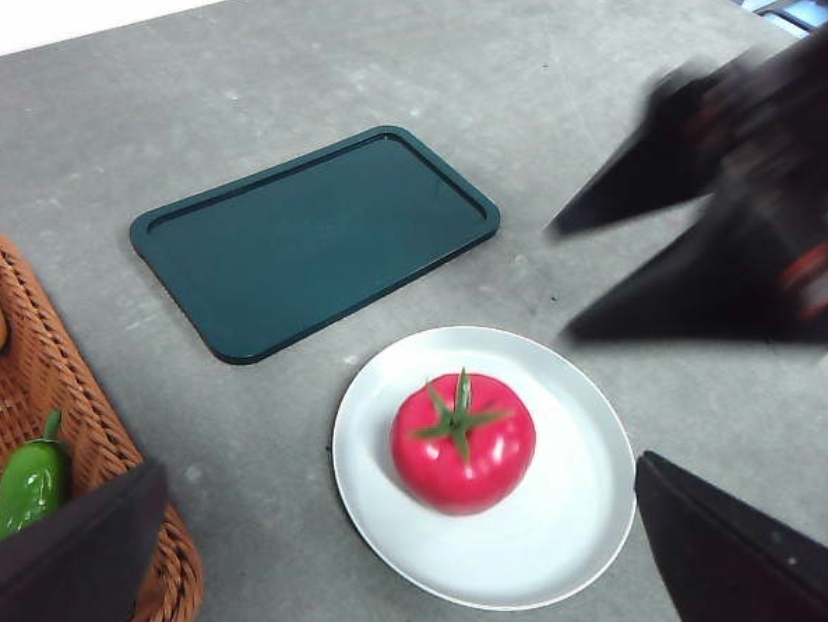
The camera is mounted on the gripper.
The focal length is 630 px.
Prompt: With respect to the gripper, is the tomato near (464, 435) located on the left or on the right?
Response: right

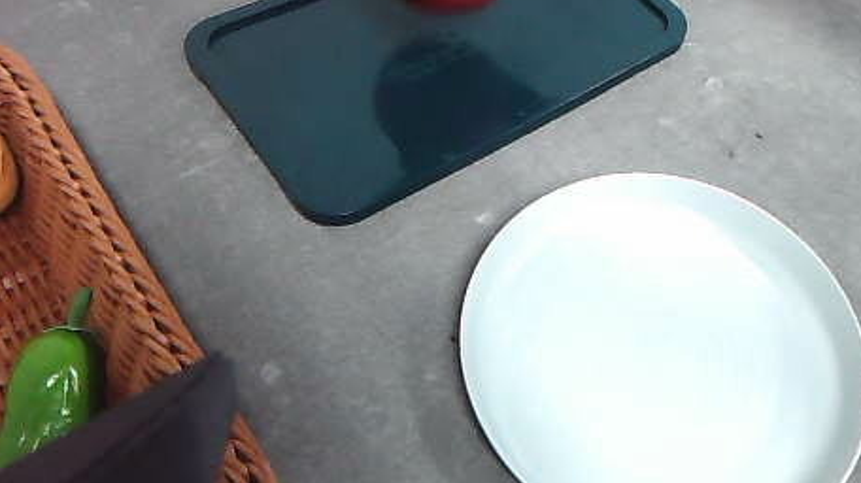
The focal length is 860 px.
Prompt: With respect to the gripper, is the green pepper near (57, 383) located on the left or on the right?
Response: left

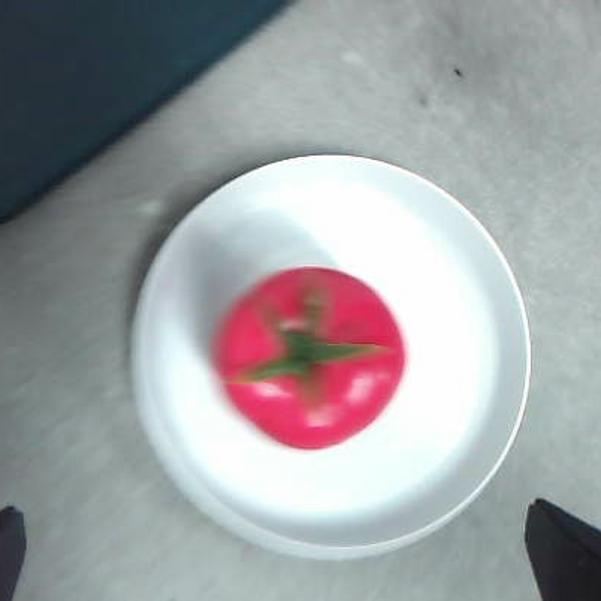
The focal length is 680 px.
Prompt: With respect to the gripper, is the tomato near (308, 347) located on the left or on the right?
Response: right

